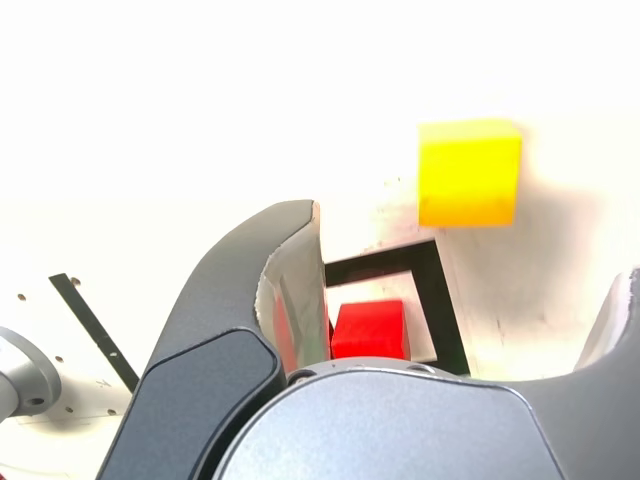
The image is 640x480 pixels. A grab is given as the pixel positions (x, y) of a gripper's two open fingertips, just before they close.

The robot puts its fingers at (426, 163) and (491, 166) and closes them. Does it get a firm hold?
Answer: No

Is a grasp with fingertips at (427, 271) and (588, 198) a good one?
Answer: No

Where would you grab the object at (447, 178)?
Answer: [[393, 166], [527, 163]]

